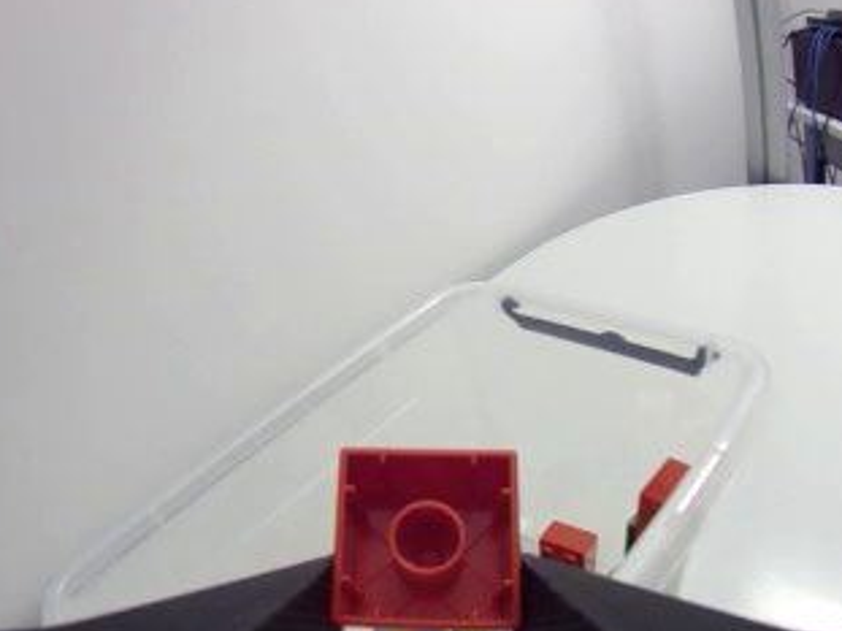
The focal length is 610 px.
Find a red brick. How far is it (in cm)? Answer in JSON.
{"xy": [426, 537], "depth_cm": 10.3}
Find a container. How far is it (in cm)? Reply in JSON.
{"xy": [626, 347], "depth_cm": 28.9}
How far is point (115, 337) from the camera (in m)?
0.461
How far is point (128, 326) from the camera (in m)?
0.468
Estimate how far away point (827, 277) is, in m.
0.574
